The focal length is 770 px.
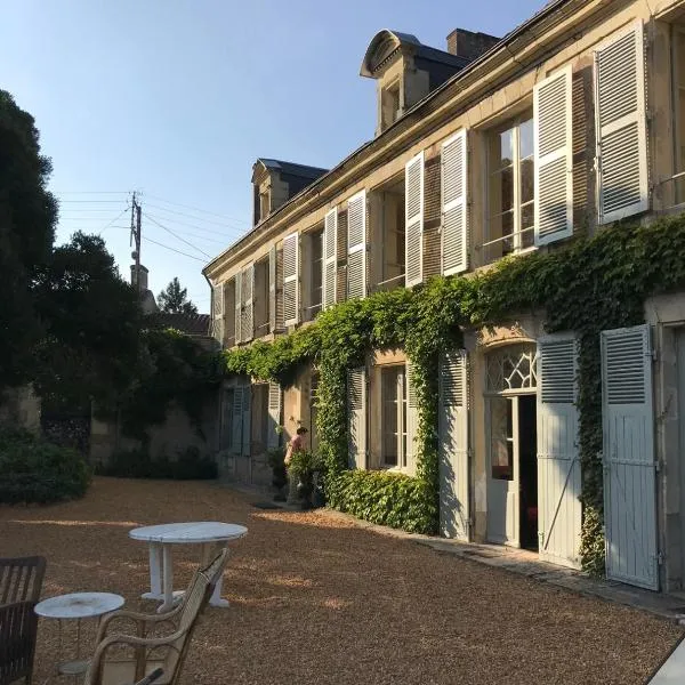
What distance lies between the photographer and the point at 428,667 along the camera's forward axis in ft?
15.3

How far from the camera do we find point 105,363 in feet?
34.6

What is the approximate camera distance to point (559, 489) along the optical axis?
763 centimetres

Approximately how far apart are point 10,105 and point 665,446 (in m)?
7.79

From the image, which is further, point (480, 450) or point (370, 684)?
point (480, 450)

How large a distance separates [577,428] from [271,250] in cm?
1009

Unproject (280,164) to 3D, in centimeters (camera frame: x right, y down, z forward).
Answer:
(-142, -405, 1766)

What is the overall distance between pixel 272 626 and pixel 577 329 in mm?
3996

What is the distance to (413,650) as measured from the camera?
4.98 meters

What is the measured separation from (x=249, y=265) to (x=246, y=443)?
403 cm

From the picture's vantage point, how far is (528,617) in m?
5.80

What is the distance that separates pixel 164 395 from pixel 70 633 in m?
14.2

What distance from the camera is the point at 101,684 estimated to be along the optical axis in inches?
131

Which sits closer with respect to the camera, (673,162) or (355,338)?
(673,162)

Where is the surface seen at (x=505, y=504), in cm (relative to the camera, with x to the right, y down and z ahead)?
(187, 185, 887)

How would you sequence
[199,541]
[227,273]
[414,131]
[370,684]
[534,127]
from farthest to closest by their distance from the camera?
1. [227,273]
2. [414,131]
3. [534,127]
4. [199,541]
5. [370,684]

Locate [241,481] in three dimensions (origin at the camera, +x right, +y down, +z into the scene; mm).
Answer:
(-2251, 3091, 17234)

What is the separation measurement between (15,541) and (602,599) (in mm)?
6634

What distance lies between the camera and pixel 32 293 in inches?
362

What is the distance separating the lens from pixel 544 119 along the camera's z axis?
8.16 m

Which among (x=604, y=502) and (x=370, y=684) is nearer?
(x=370, y=684)

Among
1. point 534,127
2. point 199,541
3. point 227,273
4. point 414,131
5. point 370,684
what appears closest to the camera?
point 370,684

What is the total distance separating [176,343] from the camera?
19.7 metres
